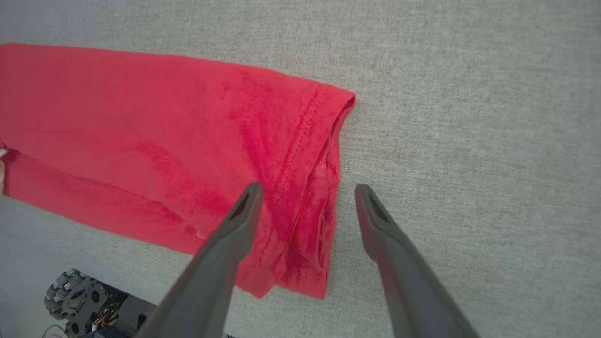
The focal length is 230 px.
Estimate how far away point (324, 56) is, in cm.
13.3
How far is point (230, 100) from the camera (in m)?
0.130
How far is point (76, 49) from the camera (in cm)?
17.0
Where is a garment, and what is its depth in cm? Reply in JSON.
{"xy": [142, 134], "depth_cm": 15.5}
